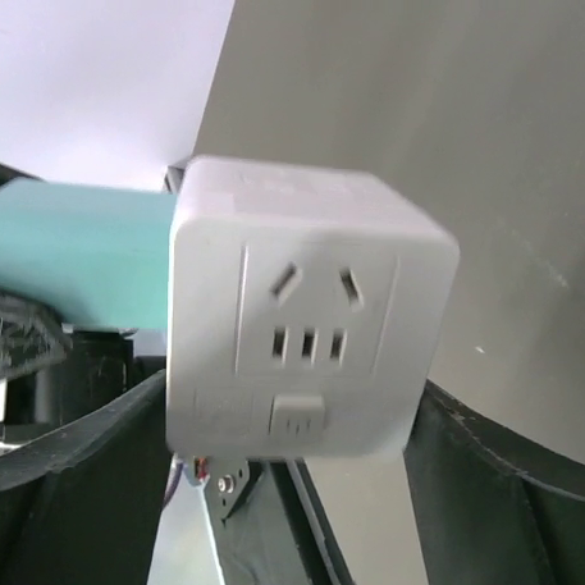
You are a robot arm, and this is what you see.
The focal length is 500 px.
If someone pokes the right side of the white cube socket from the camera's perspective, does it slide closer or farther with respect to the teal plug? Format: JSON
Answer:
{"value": "closer"}
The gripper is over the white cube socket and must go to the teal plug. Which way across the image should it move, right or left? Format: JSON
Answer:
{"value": "left"}
